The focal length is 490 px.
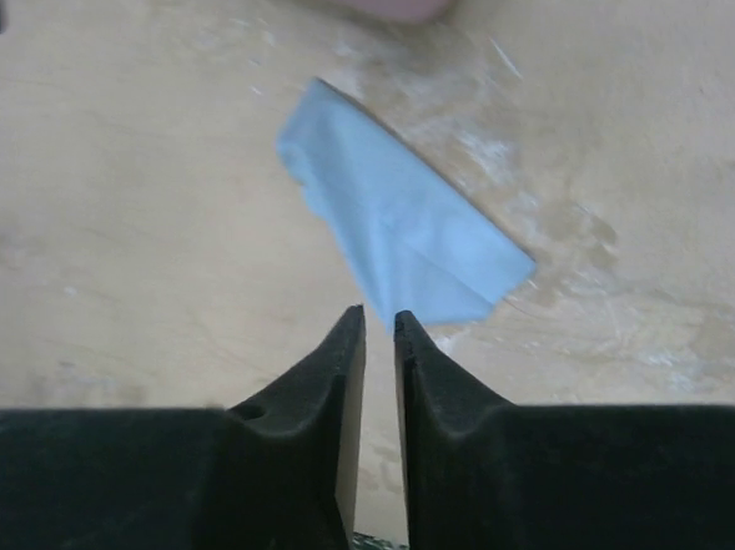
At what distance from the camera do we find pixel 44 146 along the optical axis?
0.315 meters

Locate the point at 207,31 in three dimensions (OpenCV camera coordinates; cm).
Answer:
(-8.1, -12.4, 24.9)

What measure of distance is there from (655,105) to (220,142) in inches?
8.20

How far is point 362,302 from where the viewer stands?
0.863 feet

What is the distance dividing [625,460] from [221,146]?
26.6 cm

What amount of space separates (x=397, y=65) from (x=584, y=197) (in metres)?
0.101

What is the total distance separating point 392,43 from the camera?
8.55 inches

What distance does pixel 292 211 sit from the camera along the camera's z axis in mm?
262

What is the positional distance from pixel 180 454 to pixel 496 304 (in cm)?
21.6

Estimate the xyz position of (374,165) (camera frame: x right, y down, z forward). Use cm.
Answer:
(0.4, -5.2, 23.2)

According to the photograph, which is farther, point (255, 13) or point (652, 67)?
point (255, 13)

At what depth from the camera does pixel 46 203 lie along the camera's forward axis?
33.0cm

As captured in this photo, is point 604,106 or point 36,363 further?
point 36,363

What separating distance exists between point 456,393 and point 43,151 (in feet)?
1.104

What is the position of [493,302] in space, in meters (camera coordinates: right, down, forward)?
(0.061, 0.013, 0.234)

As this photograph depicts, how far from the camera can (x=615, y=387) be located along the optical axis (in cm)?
22.6

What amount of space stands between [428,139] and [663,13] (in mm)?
102

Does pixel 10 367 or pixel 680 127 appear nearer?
pixel 680 127

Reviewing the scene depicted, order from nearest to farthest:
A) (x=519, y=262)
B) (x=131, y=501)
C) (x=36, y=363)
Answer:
(x=131, y=501) < (x=519, y=262) < (x=36, y=363)

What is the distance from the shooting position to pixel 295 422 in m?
0.071

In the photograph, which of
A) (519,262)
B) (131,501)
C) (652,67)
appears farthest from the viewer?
(519,262)

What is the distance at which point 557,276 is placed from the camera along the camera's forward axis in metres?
0.221

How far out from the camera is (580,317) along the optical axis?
0.222m
